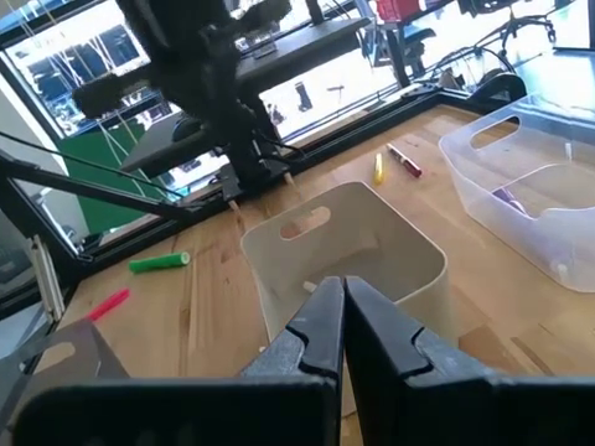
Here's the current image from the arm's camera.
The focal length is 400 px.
- If I'm looking through this camera, how far away is the spot at pixel <361, 177>?
(a) 116.4 cm (b) 60.6 cm
- b
- Q: distance between the spot at pixel <25, 26> and the spot at pixel <218, 30>?
(a) 1810.5 cm (b) 1034.3 cm (c) 337.6 cm (d) 590.9 cm
- c
- Find how much deeper the spot at pixel <543, 45> is than the spot at pixel <334, 343> in this image.
(a) 564.4 cm (b) 970.6 cm (c) 328.2 cm (d) 190.9 cm
- c
- How far is the spot at pixel <477, 165> from me, looking through this camera?
(a) 49.1 cm (b) 101.8 cm (c) 11.4 cm (d) 23.7 cm
- a
- For this photo, is the spot at pixel <429, 51> or the spot at pixel <218, 30> closer to the camera?
(a) the spot at pixel <218, 30> (b) the spot at pixel <429, 51>
- a
- Find the depth of the spot at pixel <25, 26>.
(a) 285.1 cm (b) 612.0 cm
- a
